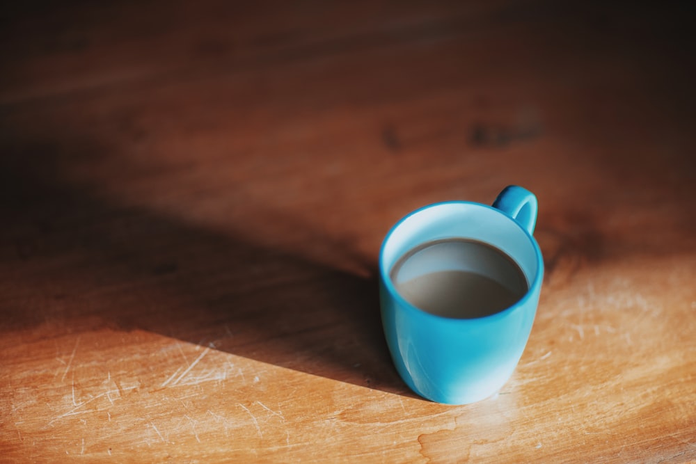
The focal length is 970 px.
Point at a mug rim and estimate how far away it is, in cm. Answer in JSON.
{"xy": [461, 321], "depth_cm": 48.2}
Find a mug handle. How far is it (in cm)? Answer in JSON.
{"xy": [518, 206], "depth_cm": 53.2}
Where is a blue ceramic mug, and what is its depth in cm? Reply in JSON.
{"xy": [463, 340], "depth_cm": 48.9}
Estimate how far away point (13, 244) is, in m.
0.644
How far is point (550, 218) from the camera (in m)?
0.648
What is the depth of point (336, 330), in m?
0.592
